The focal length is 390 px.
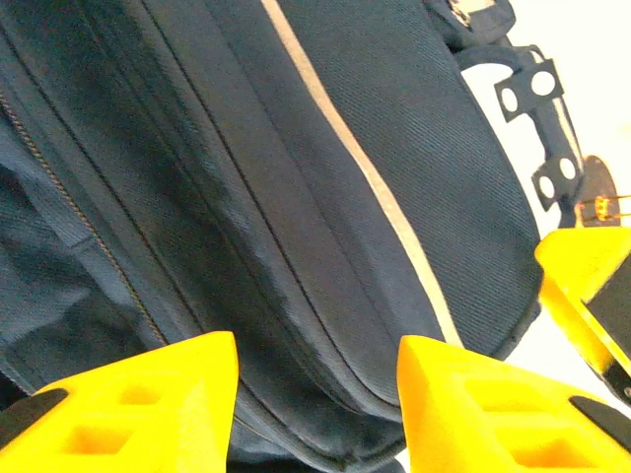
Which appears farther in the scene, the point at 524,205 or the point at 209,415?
the point at 524,205

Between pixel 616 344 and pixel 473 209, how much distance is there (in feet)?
0.264

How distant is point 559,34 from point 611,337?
0.485 meters

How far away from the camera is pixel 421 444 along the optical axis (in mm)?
77

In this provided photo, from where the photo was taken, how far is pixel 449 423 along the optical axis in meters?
0.061

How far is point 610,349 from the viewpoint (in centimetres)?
14.0

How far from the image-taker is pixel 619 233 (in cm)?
14.6

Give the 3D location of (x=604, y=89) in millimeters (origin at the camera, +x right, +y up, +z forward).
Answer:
(386, 194, 508)

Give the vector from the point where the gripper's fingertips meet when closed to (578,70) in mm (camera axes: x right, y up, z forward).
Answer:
(346, 246, 406)

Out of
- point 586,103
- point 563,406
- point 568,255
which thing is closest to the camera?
point 563,406

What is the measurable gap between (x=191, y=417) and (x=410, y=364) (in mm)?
46

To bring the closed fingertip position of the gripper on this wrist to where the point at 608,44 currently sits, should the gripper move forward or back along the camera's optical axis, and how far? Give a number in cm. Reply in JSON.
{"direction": "forward", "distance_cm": 36.5}

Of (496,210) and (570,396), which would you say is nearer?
(570,396)

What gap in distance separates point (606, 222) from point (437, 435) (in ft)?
2.005

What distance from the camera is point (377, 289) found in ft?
0.474

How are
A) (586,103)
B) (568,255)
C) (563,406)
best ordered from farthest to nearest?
(586,103), (568,255), (563,406)

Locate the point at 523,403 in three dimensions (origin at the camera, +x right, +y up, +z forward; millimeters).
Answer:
(37, -30, 67)

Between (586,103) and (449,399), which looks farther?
(586,103)

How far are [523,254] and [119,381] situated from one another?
7.67 inches

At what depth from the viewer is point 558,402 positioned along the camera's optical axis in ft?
0.205

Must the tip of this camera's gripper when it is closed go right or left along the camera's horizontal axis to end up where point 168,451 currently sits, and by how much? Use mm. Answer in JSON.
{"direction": "left", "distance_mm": 22}

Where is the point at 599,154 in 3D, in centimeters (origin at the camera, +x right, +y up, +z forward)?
(44.6, 12.6, 59.6)

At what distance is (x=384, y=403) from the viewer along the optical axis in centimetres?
13.7

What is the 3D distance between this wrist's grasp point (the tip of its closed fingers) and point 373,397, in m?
0.053

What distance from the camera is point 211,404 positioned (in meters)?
0.074

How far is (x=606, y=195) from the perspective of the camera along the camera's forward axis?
54.8 centimetres
